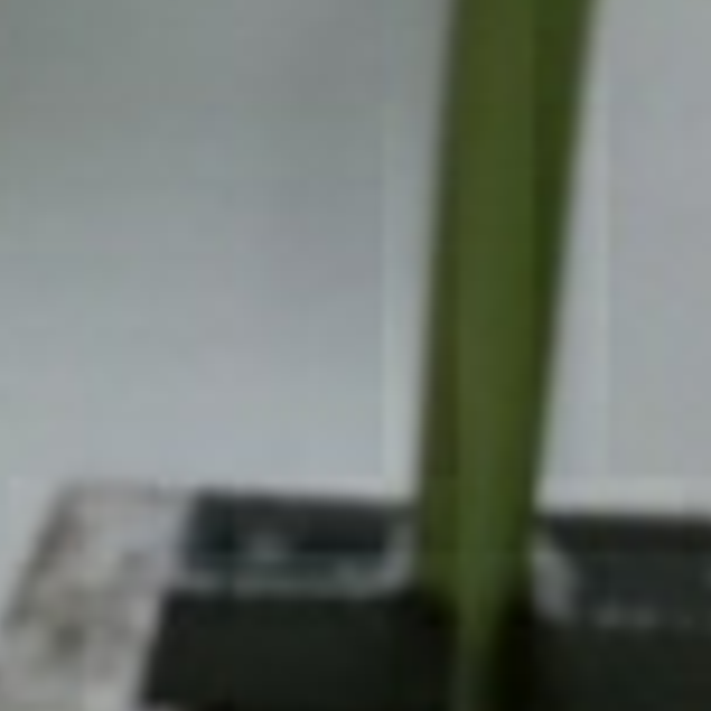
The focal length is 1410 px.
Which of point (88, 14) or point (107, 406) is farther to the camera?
point (107, 406)

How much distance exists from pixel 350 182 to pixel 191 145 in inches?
0.91

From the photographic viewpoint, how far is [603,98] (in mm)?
202

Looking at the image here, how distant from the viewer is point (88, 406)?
0.219 meters

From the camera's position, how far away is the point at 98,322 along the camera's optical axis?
213 mm

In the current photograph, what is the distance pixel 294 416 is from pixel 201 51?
0.192 ft

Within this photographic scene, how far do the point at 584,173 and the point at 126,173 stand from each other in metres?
0.066

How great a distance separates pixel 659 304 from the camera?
21.8 cm

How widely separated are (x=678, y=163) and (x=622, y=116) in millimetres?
12

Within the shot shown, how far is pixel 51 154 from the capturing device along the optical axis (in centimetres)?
20.1

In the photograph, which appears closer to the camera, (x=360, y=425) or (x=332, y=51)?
(x=332, y=51)

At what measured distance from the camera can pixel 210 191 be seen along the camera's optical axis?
0.204 metres

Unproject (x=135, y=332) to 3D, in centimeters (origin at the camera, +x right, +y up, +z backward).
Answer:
(-3.3, 0.3, -21.4)

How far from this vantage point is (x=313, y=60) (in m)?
0.197

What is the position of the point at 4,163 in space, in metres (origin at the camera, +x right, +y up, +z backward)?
(-0.049, 0.027, -0.201)

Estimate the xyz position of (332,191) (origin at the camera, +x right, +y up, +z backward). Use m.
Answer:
(-0.003, 0.024, -0.205)

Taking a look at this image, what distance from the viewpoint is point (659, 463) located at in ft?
0.758

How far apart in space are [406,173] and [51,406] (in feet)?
0.214

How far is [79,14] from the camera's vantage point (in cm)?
19.2

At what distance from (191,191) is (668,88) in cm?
6.9

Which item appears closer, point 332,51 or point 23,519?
point 332,51
